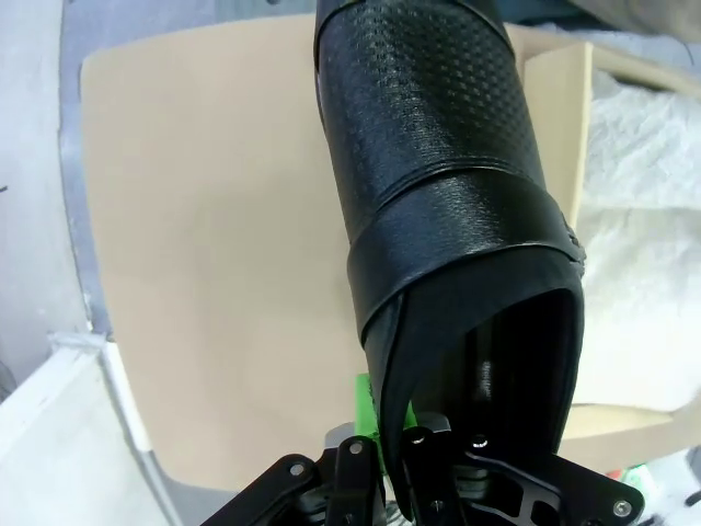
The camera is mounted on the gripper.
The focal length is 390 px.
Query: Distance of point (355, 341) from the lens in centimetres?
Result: 41.7 centimetres
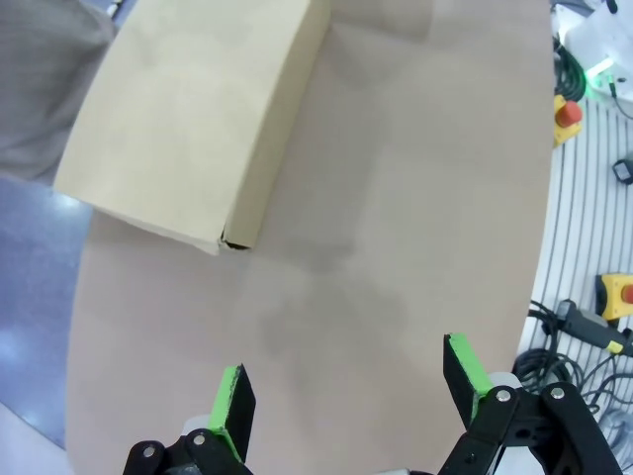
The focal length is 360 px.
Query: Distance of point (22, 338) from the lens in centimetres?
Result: 130.4 centimetres
